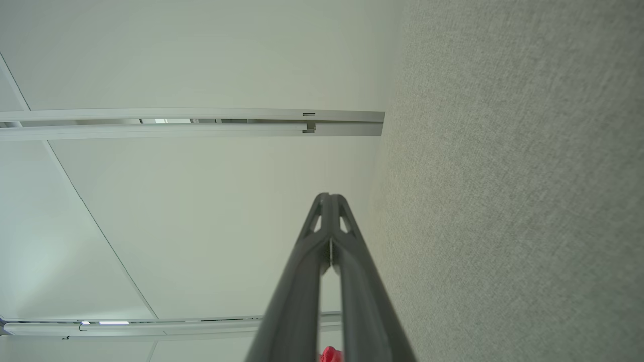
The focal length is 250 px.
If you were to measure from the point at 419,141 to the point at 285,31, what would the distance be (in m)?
0.418

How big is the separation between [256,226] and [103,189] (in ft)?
1.457

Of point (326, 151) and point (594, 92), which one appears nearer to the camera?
point (594, 92)

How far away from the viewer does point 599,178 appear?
0.107m

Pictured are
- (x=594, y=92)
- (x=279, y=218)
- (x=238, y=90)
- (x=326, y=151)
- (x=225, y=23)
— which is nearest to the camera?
(x=594, y=92)

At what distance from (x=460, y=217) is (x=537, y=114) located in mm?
98

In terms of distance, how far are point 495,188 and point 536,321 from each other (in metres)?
0.083

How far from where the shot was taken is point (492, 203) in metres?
0.172

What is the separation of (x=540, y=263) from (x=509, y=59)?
126mm

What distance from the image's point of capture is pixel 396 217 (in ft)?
1.168

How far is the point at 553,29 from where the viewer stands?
0.126 m

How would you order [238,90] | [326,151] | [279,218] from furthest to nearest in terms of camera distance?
[279,218]
[326,151]
[238,90]

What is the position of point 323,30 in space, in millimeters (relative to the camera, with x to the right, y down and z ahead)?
(4, -330, 544)

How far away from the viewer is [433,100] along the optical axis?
0.253 m

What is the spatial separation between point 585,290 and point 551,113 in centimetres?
9.0

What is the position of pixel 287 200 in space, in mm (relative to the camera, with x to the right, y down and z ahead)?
(-102, 62, 747)

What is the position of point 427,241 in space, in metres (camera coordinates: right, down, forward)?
(0.111, 0.064, 0.261)

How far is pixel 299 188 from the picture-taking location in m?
0.729

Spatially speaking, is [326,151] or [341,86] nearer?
[341,86]

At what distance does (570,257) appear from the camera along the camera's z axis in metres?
0.121

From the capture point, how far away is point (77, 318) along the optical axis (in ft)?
3.294

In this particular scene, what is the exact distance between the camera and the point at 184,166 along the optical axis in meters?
0.673
